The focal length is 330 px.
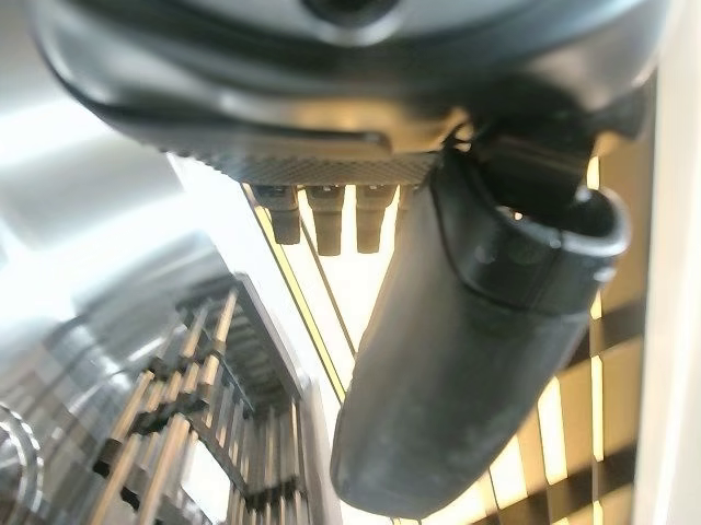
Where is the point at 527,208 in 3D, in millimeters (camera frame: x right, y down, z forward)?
(30, -13, 62)

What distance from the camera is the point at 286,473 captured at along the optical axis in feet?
1.304

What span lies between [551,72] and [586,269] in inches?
1.12

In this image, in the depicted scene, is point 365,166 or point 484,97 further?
point 365,166

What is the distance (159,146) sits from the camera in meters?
0.066

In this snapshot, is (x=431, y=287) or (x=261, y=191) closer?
(x=431, y=287)

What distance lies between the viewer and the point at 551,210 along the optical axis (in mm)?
61

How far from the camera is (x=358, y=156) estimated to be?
0.210 ft

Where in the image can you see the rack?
(197, 439)

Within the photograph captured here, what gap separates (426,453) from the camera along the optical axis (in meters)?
0.073

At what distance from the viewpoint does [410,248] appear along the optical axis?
60mm

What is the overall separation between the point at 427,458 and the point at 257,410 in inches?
18.03

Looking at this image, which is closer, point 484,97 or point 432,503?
point 484,97

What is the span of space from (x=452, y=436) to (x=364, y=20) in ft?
0.239

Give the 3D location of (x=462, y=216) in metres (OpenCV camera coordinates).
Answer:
(0.015, -0.009, 0.051)

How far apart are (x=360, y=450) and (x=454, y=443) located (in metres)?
0.024

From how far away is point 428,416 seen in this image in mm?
68

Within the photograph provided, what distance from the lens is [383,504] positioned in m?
0.087
